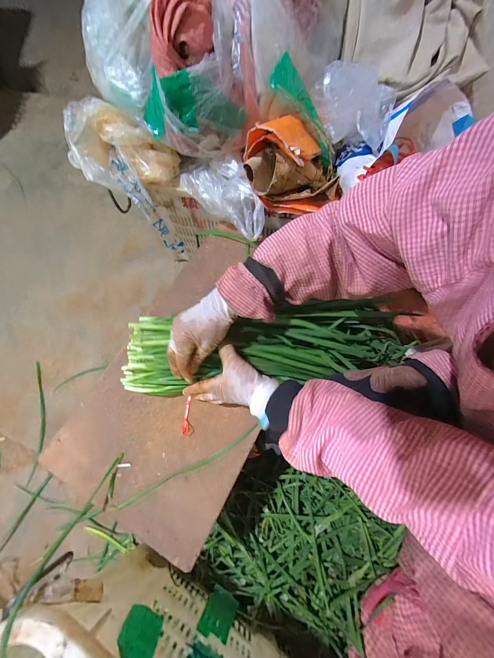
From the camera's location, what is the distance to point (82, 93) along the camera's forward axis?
124.1 cm

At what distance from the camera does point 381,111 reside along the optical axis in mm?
461

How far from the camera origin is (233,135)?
0.473 meters

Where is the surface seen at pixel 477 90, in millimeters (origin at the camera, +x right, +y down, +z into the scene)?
(574, -594, 642)

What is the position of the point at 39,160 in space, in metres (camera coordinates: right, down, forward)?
(-0.928, -0.758, 1.154)

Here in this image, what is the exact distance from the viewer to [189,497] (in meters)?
0.393

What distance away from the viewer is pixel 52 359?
79.8 centimetres

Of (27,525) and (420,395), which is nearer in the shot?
(420,395)

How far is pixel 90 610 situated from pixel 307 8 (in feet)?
3.084

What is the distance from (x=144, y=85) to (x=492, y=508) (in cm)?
72.4

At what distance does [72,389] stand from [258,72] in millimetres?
862

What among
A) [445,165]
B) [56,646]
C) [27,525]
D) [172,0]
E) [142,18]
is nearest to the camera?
[445,165]

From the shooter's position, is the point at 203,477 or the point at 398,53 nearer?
the point at 203,477

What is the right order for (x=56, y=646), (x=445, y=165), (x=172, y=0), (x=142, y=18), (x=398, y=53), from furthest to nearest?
(x=398, y=53)
(x=142, y=18)
(x=172, y=0)
(x=56, y=646)
(x=445, y=165)

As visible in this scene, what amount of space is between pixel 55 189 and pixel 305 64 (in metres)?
1.077

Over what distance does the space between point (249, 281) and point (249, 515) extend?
19.65 inches

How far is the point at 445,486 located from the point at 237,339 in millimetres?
292

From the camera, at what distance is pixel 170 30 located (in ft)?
1.183

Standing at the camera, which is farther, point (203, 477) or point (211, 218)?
point (211, 218)

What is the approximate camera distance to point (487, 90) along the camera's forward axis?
637 millimetres

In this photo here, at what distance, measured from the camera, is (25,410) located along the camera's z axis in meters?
0.729

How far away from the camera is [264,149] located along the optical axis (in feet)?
1.456

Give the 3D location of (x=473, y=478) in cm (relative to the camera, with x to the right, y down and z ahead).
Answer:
(17.1, 11.3, 19.5)
